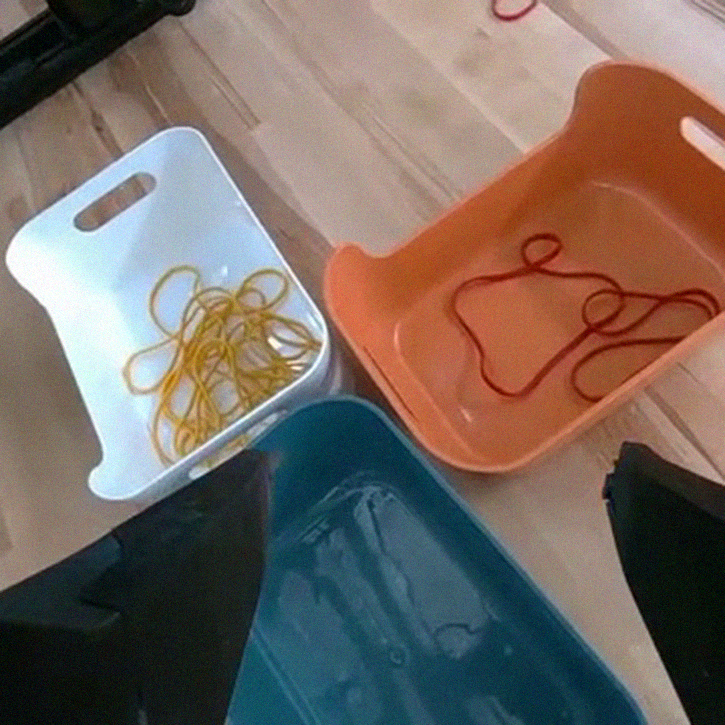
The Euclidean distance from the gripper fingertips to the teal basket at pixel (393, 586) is 0.246m.
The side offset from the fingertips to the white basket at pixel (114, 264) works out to 0.193m to the left.
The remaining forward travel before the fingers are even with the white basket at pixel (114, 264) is 0.334m.
